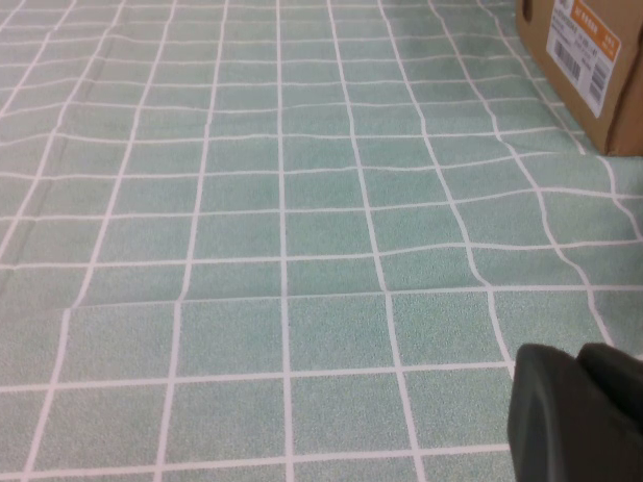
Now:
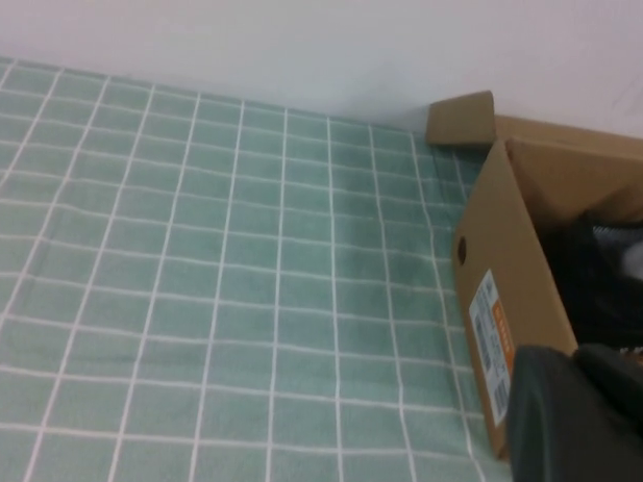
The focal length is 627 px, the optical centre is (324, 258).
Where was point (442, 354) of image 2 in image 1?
[532, 94]
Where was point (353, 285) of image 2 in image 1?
[421, 62]
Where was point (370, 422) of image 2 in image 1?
[465, 145]
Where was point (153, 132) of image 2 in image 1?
out of view
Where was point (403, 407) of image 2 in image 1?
[500, 133]
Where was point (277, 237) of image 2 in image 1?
[332, 40]
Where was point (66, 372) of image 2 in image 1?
[136, 139]
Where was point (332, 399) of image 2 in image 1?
[420, 135]
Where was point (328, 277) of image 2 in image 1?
[393, 59]
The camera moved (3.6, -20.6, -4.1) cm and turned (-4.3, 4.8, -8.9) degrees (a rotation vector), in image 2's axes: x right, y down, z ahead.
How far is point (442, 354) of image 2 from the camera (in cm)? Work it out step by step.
In image 1: (532, 94)
Lens distortion: small
With the camera's turn undone = (532, 94) rotated by (4.3, -4.8, 8.9) degrees = (505, 78)
Shift in y = 78 - 354 = -276 px
Pixels from centre = 78 - 258 = -180 px
Depth = (focal length * move down - pixels from centre * move ahead) / shift = (627 * (-20.6) - (-180) * (-4.1)) / (-276) = (-12916.2 - 738) / (-276) = -13654.2 / (-276) = 49.5 cm
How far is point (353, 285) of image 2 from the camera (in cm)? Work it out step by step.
In image 1: (421, 62)
Lens distortion: small
With the camera's turn undone = (421, 62) rotated by (4.3, -4.8, 8.9) degrees = (403, 26)
Shift in y = 26 - 285 = -259 px
Pixels from centre = 26 - 258 = -232 px
Depth = (focal length * move down - pixels from centre * move ahead) / shift = (627 * (-20.6) - (-232) * (-4.1)) / (-259) = (-12916.2 - 951.2) / (-259) = -13867.4 / (-259) = 53.5 cm
